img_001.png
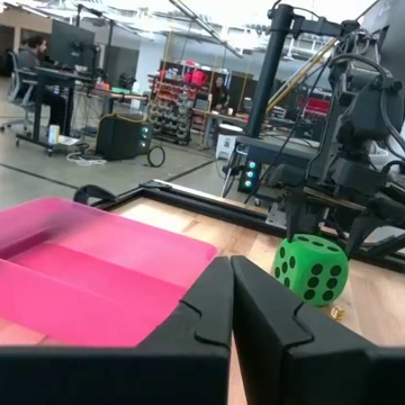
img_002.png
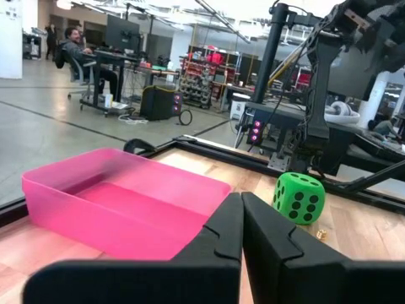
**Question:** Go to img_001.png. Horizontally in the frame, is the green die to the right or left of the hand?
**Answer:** Right

